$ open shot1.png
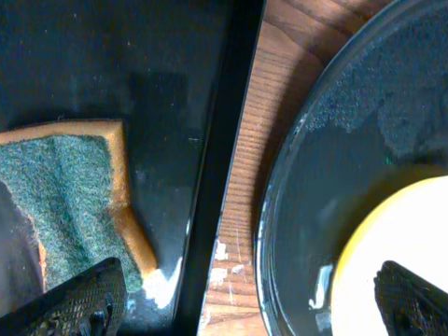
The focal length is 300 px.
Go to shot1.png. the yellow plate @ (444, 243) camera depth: 9.2 inches.
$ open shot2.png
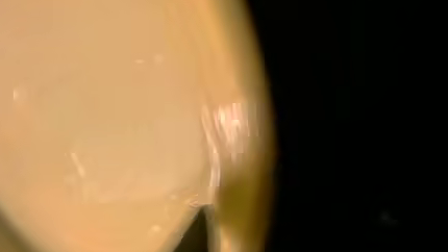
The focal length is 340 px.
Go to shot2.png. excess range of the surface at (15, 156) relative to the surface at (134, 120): 1.1 inches.
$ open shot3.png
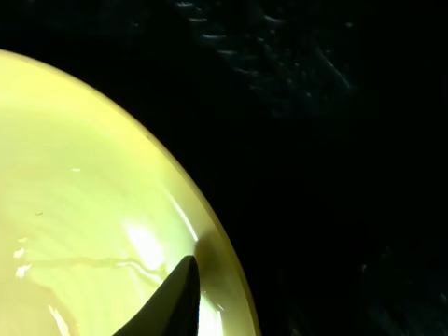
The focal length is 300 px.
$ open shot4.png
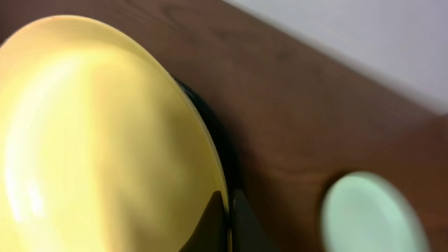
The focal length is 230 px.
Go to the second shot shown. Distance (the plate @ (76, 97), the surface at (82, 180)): 1.3 inches.
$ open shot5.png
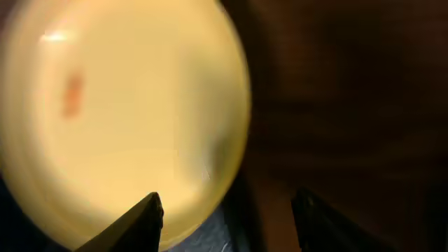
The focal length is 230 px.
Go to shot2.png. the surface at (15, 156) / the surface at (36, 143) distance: 0.6 inches.
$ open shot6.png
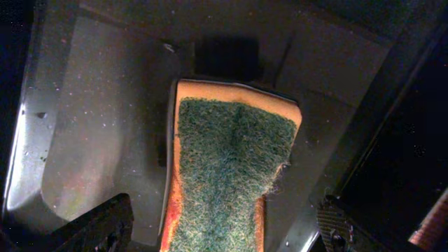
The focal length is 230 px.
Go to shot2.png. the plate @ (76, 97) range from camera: 4.7 inches.
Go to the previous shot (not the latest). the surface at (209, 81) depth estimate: 6.6 inches.
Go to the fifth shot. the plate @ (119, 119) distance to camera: 6.8 inches.
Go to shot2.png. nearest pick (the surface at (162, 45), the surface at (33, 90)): The surface at (162, 45).
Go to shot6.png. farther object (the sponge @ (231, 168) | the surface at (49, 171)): The surface at (49, 171).
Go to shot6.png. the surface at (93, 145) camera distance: 4.8 inches.
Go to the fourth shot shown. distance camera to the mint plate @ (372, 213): 15.3 inches.
